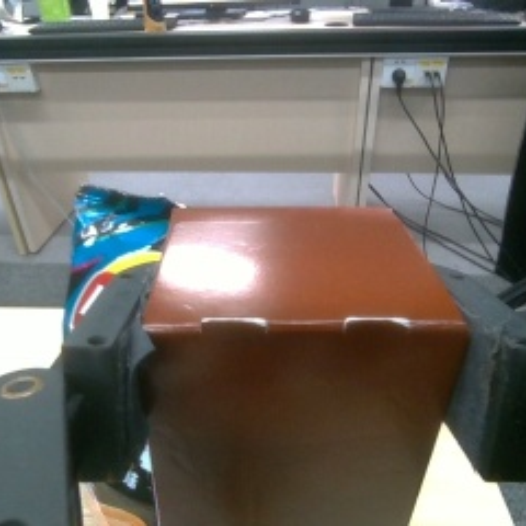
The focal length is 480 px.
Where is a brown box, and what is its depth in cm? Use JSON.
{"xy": [305, 327], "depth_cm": 7.4}
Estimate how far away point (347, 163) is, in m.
1.496
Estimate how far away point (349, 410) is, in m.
0.082
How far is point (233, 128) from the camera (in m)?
1.443
